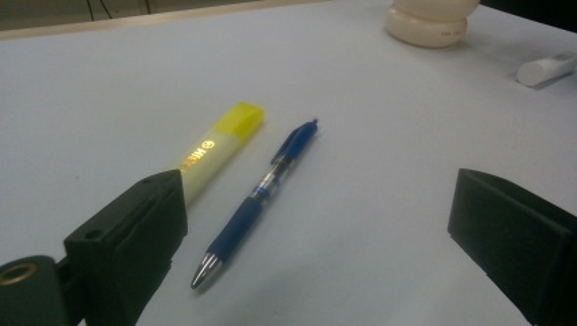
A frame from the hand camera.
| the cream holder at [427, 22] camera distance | 34.9 cm |
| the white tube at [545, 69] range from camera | 30.1 cm |
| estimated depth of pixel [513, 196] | 7.0 cm |
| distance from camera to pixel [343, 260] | 15.6 cm |
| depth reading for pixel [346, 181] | 19.7 cm |
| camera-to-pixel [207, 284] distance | 14.2 cm |
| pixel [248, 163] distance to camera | 20.2 cm |
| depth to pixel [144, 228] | 6.9 cm |
